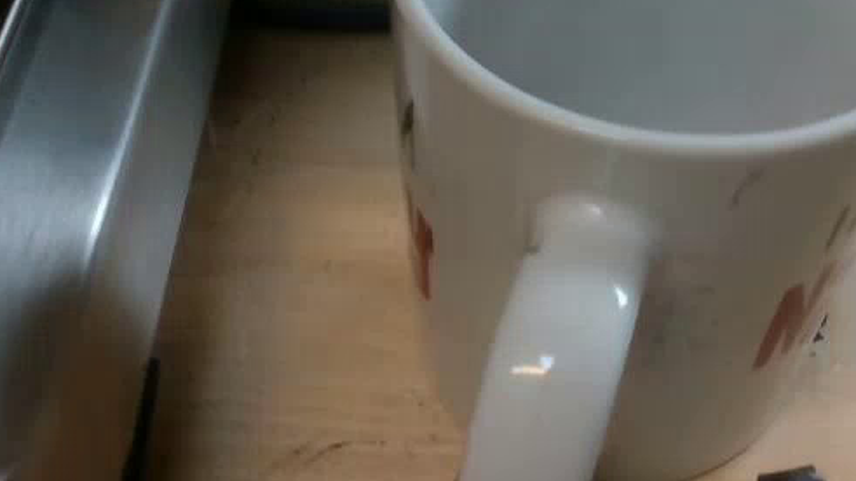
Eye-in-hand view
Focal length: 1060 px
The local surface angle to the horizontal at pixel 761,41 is 85°.
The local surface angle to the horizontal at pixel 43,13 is 14°.
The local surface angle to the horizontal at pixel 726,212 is 88°.
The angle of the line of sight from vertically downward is 40°.
